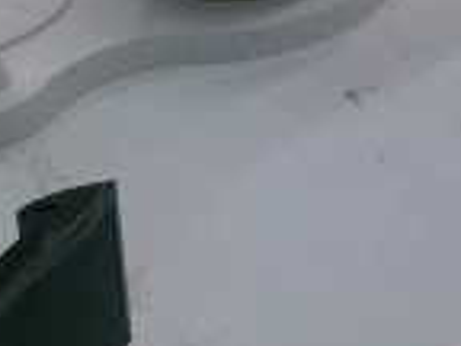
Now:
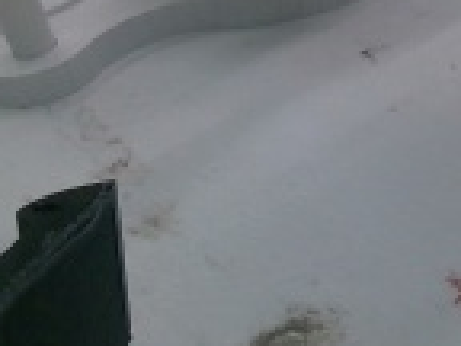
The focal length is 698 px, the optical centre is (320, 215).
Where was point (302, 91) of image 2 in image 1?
[282, 137]
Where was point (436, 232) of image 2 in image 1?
[437, 307]
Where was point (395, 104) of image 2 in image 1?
[384, 153]
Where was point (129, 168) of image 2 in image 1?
hidden
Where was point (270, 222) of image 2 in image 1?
[250, 294]
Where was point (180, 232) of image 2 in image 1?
[149, 306]
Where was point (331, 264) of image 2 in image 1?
out of view
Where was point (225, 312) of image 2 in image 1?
out of view
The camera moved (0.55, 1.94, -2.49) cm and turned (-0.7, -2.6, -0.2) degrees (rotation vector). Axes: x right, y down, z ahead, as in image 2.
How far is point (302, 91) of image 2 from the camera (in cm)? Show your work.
Same point in image 1: (282, 137)
Lens distortion: small
With the camera's turn undone = (282, 137) rotated by (0.7, 2.6, 0.2) degrees = (314, 128)
Shift in y = 128 - 91 = 37 px
Pixels from centre = 128 - 215 = -87 px
Depth = (focal length * move down - pixels from centre * move ahead) / shift = (698 * 1.94 - (-87) * (-2.49)) / 37 = (1354.12 - 216.63) / 37 = 1137.49 / 37 = 30.7 cm
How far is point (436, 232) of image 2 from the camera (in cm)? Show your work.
Same point in image 1: (437, 307)
Lens distortion: small
With the camera's turn undone = (437, 307) rotated by (0.7, 2.6, 0.2) degrees = (469, 300)
Shift in y = 300 - 232 = 68 px
Pixels from centre = 300 - 215 = 85 px
Depth = (focal length * move down - pixels from centre * move ahead) / shift = (698 * 1.94 - 85 * (-2.49)) / 68 = (1354.12 - (-211.65)) / 68 = 1565.77 / 68 = 23.0 cm
